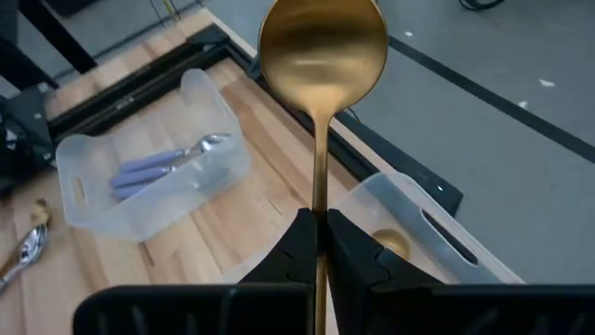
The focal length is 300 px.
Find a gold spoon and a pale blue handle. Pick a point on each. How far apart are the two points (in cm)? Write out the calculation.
Gold spoon: pixel (323, 43), depth ≈ 10.3 cm
Pale blue handle: pixel (164, 157), depth ≈ 40.3 cm
Gap across the image ≈ 18.7 cm
Depth gap = 40.3 − 10.3 = 30.0 cm
Straight-line distance = √(gap across the image² + depth gap²) = √(18.7² + 30.0²) = 35.4 cm
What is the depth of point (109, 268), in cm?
34.6
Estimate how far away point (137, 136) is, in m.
0.450
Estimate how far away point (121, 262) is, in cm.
34.7
